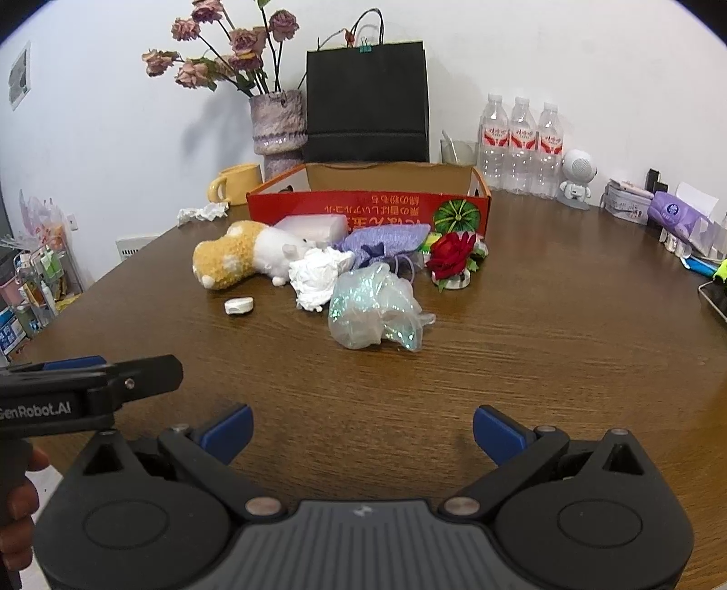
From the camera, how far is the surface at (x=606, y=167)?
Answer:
58.4 cm
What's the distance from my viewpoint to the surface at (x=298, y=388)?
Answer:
23.6 cm
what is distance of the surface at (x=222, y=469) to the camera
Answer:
6.7 cm
